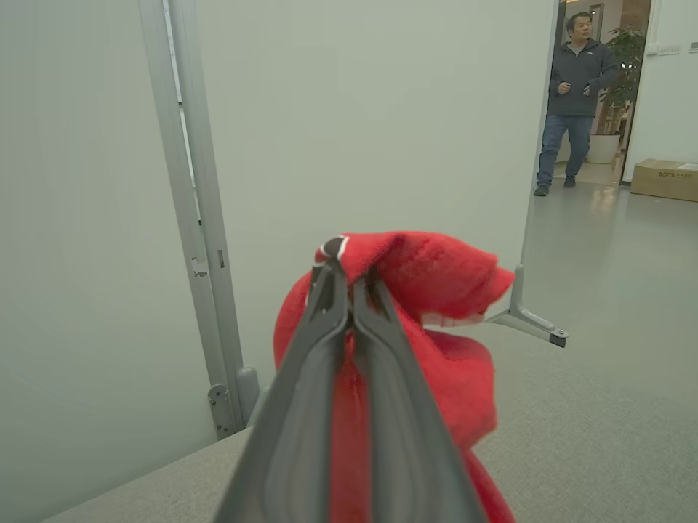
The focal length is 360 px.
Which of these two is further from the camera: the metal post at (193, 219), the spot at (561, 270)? The spot at (561, 270).
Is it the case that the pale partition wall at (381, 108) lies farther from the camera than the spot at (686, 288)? No.
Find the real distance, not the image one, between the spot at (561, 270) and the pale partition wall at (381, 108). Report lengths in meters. Approx. 1.896 meters.
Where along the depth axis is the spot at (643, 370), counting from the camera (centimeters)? Approx. 135.9 centimeters.
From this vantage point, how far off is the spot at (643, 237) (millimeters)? Approx. 2719 millimeters.
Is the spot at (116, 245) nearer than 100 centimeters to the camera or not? Yes.
